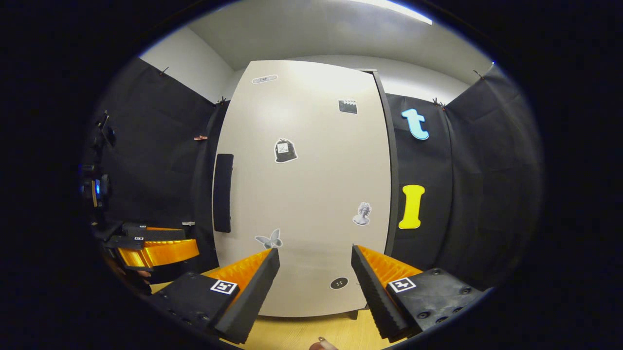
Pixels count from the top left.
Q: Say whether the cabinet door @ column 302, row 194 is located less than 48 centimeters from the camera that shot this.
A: Yes.
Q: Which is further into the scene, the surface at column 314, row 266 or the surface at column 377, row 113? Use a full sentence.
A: Of the surface at column 314, row 266 and the surface at column 377, row 113, the one farther from the camera is the surface at column 377, row 113.
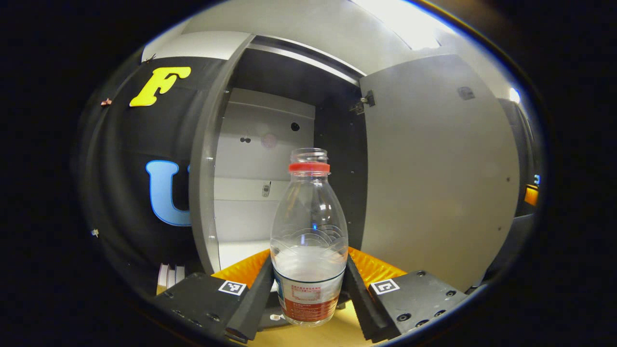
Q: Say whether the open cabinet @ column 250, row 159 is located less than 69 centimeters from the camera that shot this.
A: Yes.
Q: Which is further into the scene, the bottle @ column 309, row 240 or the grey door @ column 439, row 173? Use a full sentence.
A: Of the bottle @ column 309, row 240 and the grey door @ column 439, row 173, the one farther from the camera is the grey door.
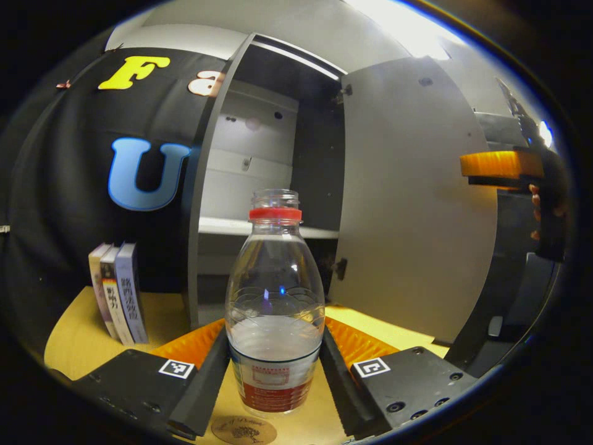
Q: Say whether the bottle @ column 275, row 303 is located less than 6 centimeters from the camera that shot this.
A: No.
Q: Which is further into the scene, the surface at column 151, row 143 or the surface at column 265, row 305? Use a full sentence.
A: Of the surface at column 151, row 143 and the surface at column 265, row 305, the one farther from the camera is the surface at column 151, row 143.
